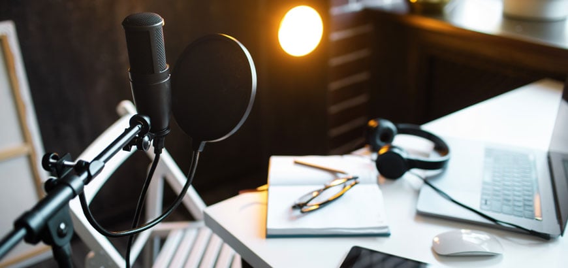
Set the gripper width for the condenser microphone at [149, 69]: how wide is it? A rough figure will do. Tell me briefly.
0.05 m
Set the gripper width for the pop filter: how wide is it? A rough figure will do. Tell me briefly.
0.17 m
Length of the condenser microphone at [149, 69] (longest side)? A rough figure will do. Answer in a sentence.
I make the condenser microphone at [149, 69] about 0.18 m.
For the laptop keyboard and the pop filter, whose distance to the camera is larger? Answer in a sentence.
The laptop keyboard is the more distant one.
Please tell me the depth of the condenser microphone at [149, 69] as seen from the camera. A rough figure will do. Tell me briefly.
Somewhere near 1.06 m.
